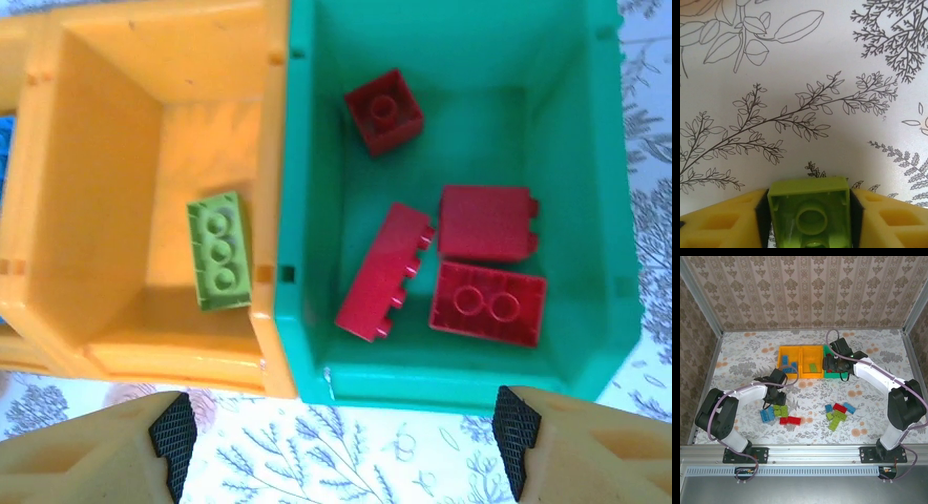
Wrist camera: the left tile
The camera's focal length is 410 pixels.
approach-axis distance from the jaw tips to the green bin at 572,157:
8.7 cm.
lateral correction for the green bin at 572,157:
Right.
